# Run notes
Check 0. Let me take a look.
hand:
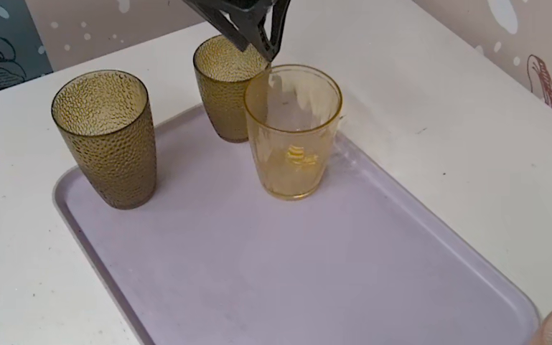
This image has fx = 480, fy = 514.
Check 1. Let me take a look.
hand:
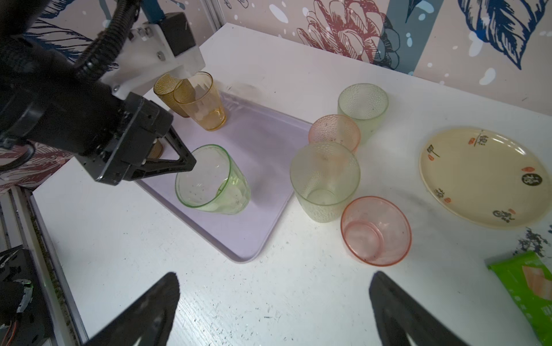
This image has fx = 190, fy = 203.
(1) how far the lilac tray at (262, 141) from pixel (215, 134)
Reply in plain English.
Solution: The segment joining the lilac tray at (262, 141) and pixel (215, 134) has a length of 11.4 centimetres.
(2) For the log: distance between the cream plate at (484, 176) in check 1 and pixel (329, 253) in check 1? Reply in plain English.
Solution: A straight line from the cream plate at (484, 176) in check 1 to pixel (329, 253) in check 1 would be 25.5 centimetres long.
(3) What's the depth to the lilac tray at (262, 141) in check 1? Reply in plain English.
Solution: Relative to the camera, the lilac tray at (262, 141) in check 1 sits at a depth of 40.3 centimetres.
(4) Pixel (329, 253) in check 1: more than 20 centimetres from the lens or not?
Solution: yes
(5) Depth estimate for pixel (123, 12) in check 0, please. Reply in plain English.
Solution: The z-distance from the camera to pixel (123, 12) in check 0 is 68.3 centimetres.
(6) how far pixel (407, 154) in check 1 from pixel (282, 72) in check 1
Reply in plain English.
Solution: The distance from pixel (407, 154) in check 1 to pixel (282, 72) in check 1 is 33.4 centimetres.
